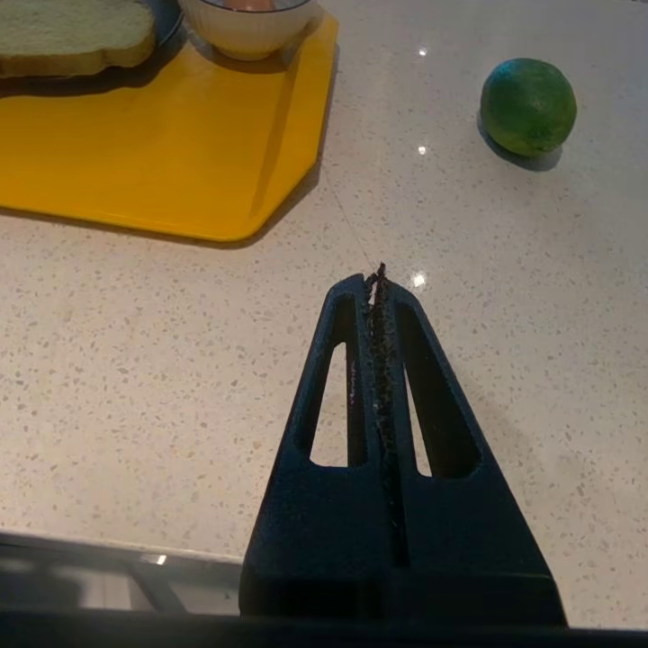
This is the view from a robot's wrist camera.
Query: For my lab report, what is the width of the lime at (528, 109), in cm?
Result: That'd be about 6.7 centimeters.
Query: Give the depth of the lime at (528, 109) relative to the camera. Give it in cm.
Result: The depth is 41.2 centimeters.
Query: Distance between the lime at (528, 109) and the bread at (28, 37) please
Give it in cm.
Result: I get 35.9 centimeters.
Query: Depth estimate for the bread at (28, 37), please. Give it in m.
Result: It's about 0.410 meters away.
